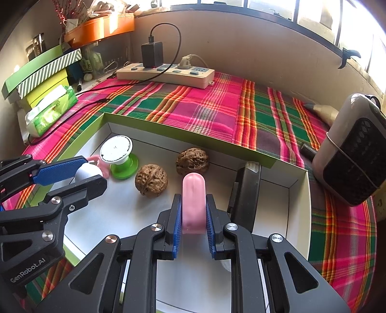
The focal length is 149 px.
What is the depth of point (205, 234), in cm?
11.2
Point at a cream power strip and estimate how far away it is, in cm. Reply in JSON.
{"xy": [167, 73], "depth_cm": 27.5}
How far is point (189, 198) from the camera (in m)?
0.107
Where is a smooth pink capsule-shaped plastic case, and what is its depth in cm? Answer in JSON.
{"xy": [193, 195], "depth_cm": 10.8}
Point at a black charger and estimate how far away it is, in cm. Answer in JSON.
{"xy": [152, 54], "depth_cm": 26.8}
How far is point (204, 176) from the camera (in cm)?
14.5
